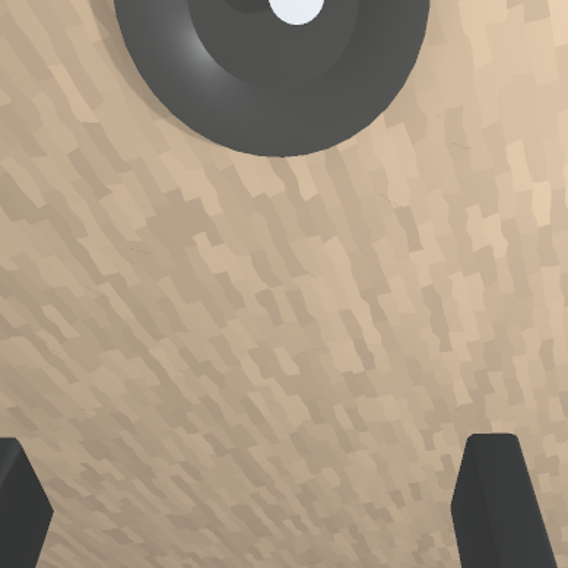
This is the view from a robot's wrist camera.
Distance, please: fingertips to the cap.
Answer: It's 247 millimeters.
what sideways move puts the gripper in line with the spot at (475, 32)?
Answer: My estimate is 92 millimeters right.
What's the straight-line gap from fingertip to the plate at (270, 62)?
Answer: Around 278 millimeters to the plate.
